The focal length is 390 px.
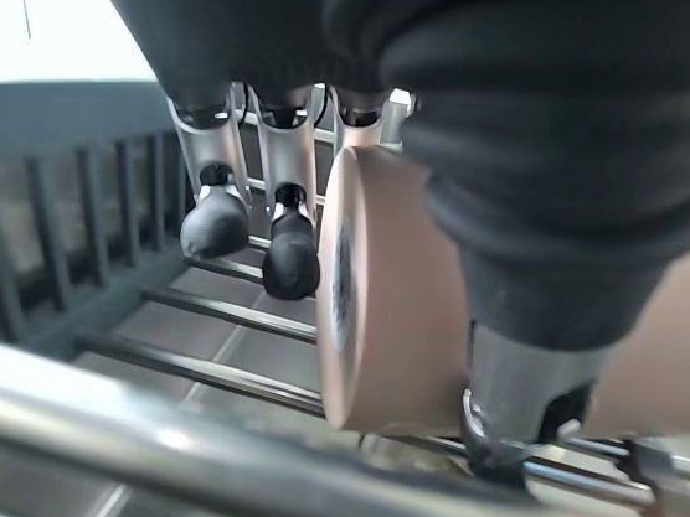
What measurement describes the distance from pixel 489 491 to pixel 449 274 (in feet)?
0.150

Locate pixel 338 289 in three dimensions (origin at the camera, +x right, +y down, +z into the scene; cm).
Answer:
(-0.2, 1.0, 11.8)

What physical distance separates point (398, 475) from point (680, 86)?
0.058 m

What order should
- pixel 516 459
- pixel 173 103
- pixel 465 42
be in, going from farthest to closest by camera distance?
pixel 173 103
pixel 516 459
pixel 465 42

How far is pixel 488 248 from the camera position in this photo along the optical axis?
0.192 ft

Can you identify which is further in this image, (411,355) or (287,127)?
(287,127)

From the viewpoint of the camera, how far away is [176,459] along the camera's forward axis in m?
0.052

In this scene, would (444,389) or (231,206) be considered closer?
(444,389)

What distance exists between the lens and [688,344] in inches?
3.71

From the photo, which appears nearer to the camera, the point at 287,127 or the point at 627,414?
the point at 627,414

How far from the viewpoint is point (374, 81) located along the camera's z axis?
88mm

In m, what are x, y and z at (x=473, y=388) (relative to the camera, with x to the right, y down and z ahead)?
(0.028, 0.029, 0.083)

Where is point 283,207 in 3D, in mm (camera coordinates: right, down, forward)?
(-22, -18, 138)

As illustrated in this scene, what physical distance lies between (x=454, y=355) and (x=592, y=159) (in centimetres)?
5.7

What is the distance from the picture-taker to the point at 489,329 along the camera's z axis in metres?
0.068

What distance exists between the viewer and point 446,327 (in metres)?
0.092

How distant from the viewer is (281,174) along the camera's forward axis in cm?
14.3

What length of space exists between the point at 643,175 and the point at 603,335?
28 millimetres

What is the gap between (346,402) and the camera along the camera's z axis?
0.103m

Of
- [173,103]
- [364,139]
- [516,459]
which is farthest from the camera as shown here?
[364,139]

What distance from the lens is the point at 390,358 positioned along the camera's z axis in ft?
0.308

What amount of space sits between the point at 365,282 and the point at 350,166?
35mm

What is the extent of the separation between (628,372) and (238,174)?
0.130 metres
